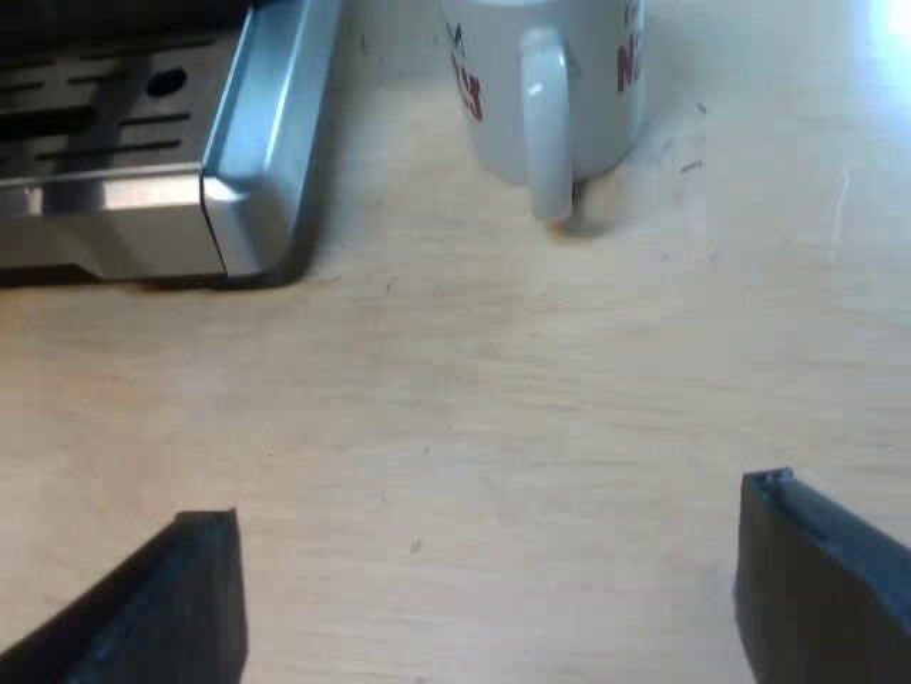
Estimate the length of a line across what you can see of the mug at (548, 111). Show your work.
Real size ~ 7.7 cm
Opposite edges: (466, 111), (644, 111)
Size in the image = 644 - 466 = 178 px
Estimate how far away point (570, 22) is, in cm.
31.6
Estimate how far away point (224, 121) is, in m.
0.359
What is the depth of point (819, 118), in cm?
38.3
